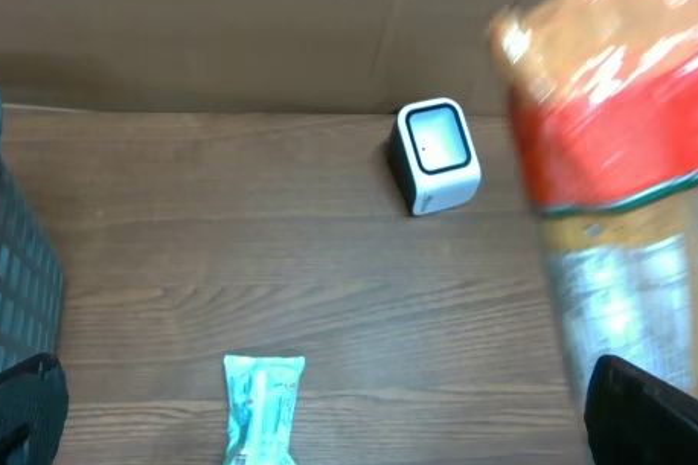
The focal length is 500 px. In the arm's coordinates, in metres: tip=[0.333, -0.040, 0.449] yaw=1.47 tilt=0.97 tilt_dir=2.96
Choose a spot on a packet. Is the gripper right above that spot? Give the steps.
Packet: pixel (262, 378)
Going straight down, the gripper lands at: (267, 463)
Offset right in the picture ≈ -0.009 m
Offset up in the picture ≈ 0.078 m
Picture right, in the arm's axes = (cos(yaw), sin(yaw)) = (cos(1.47), sin(1.47)) = (0.101, 0.995)
Picture up, in the arm's axes = (-sin(yaw), cos(yaw)) = (-0.995, 0.101)
Move = offset right × picture right + offset up × picture up = -0.009 × (0.101, 0.995) + 0.078 × (-0.995, 0.101) = (-0.079, -0.001) m
Target = tip + move = (0.333, -0.040) + (-0.079, -0.001) = (0.254, -0.041) m
Length of the move = √((-0.079)² + (-0.001)²) = 0.079 m
Lined up (within 0.02 m)? 0.079 ≥ 0.02, so no
